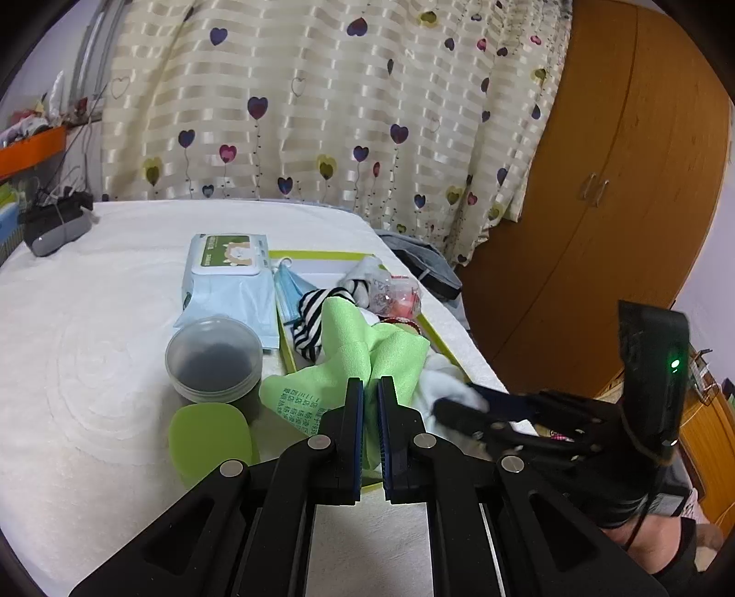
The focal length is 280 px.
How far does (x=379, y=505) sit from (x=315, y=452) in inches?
5.62

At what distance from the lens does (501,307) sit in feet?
3.292

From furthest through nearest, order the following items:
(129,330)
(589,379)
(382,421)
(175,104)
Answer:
(589,379) → (175,104) → (129,330) → (382,421)

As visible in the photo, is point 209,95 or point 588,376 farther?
point 588,376

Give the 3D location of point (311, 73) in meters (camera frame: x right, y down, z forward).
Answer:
(-0.133, -0.575, 0.492)

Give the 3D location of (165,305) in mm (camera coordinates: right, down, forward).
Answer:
(-218, -7, 251)

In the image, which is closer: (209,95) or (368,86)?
(209,95)

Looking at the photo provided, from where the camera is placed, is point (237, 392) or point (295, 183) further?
point (295, 183)

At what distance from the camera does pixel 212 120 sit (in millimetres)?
485

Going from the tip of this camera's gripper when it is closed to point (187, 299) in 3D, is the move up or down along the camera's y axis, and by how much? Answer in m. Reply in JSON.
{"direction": "up", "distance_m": 0.046}

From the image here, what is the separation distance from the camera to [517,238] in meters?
0.913

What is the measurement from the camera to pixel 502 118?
0.707 m

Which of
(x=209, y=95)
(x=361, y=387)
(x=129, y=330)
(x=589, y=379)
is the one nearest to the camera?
(x=361, y=387)

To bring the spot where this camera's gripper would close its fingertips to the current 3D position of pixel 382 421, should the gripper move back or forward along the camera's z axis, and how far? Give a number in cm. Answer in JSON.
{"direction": "back", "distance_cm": 4.0}

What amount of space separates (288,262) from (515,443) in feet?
1.024

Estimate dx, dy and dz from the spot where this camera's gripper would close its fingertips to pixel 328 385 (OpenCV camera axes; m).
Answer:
(-0.018, 0.000, 0.000)

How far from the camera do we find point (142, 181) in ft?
1.515

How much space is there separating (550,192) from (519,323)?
49.3 cm

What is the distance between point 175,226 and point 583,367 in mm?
1120

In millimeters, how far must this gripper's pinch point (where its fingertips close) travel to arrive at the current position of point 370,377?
5

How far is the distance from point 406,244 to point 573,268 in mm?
562

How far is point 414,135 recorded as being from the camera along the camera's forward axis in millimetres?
743

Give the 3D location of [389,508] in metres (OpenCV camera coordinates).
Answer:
(0.016, 0.143, 0.170)

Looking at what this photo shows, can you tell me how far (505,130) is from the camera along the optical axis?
0.727 metres

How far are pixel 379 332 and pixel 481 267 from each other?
1038 mm

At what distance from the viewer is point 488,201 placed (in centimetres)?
87.7

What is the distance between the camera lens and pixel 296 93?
1.658 ft
